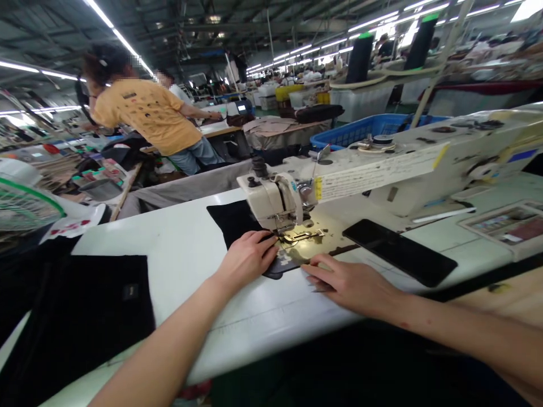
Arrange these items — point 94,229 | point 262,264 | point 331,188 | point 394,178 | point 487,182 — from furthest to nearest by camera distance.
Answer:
1. point 94,229
2. point 487,182
3. point 262,264
4. point 394,178
5. point 331,188

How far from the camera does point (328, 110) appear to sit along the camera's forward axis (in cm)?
144.8

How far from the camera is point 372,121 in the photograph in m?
1.287

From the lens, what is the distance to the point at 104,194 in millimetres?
823

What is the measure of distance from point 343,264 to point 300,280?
9.3 cm

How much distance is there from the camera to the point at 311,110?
4.698ft

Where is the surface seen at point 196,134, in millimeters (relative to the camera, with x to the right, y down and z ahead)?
(-576, -707, 1321)

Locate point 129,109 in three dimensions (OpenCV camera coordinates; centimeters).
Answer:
(-88.2, -77.4, 103.8)

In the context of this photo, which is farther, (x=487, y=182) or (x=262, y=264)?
(x=487, y=182)

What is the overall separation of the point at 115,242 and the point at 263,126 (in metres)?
1.336

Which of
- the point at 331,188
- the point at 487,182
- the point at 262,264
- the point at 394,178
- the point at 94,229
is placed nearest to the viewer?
the point at 331,188

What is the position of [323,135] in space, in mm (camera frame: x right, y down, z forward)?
(314, -549, 1089)

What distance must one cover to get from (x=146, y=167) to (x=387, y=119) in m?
1.941

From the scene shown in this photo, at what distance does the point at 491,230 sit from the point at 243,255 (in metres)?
0.492

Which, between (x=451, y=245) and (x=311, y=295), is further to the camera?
(x=451, y=245)

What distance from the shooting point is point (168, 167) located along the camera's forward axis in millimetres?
1523

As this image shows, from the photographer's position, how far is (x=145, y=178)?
1.374 metres

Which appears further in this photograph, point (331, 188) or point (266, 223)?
point (266, 223)

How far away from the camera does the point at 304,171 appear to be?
250 millimetres

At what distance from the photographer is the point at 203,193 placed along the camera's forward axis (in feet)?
3.479

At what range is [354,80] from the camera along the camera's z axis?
0.447 m

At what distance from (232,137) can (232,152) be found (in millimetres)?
269

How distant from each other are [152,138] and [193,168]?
1.386 feet
